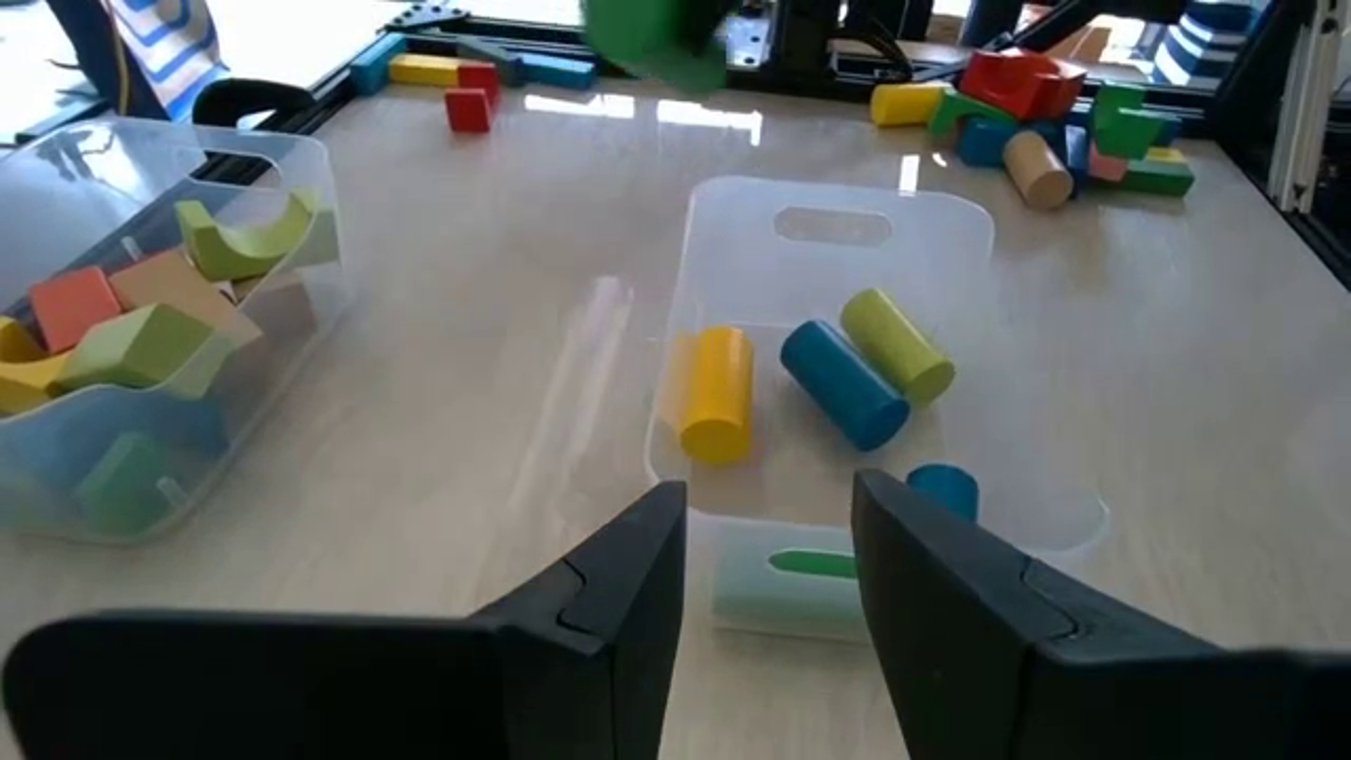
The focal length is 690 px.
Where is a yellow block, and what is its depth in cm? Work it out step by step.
Pixel: (902, 102)
Edge pixels: (870, 106), (937, 102)
Span in the image = √((937 - 870)² + (106 - 102)²) = 67 px
Physical span ≈ 5.4 cm
Distance from the camera = focal length × physical span / span in the image = 690 × 5.4 / 67 = 55.6 cm
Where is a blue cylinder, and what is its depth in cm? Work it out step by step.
Pixel: (866, 408)
Edge pixels: (792, 332), (892, 435)
Span in the image = √((892 - 792)² + (435 - 332)²) = 144 px
Physical span ≈ 6.6 cm
Distance from the camera = focal length × physical span / span in the image = 690 × 6.6 / 144 = 31.6 cm
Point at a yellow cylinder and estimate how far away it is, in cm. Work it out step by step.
Pixel: (714, 423)
Edge pixels: (688, 394), (751, 396)
Span in the image = √((751 - 688)² + (396 - 394)²) = 63 px
Physical span ≈ 2.8 cm
Distance from the camera = focal length × physical span / span in the image = 690 × 2.8 / 63 = 30.7 cm
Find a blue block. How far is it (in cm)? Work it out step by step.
Pixel: (560, 72)
Edge pixels: (524, 66), (593, 78)
Span in the image = √((593 - 524)² + (78 - 66)²) = 70 px
Physical span ≈ 6.0 cm
Distance from the camera = focal length × physical span / span in the image = 690 × 6.0 / 70 = 59.1 cm
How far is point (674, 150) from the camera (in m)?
0.511
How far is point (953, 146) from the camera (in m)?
0.535
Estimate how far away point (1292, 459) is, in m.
0.321
